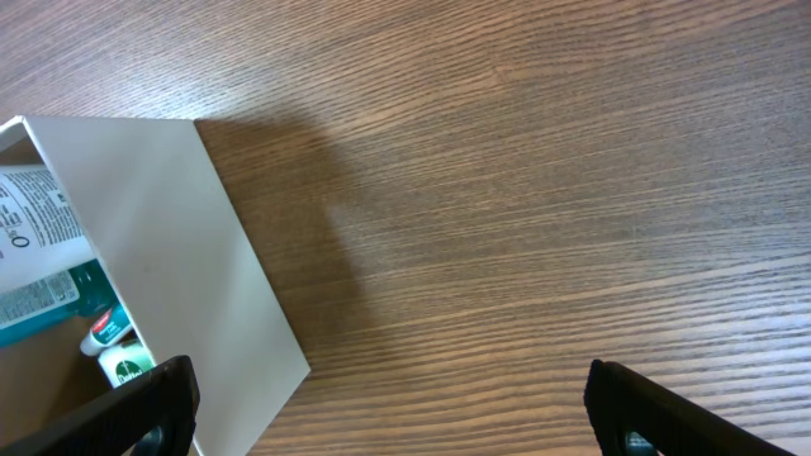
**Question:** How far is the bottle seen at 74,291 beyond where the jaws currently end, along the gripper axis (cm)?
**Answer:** 14.3cm

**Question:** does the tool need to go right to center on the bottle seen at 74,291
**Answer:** no

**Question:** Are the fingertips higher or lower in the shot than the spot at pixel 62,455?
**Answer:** higher

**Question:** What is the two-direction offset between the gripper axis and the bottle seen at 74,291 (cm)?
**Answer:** 20.8cm left, 7.3cm down

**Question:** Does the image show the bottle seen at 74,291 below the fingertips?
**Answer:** no

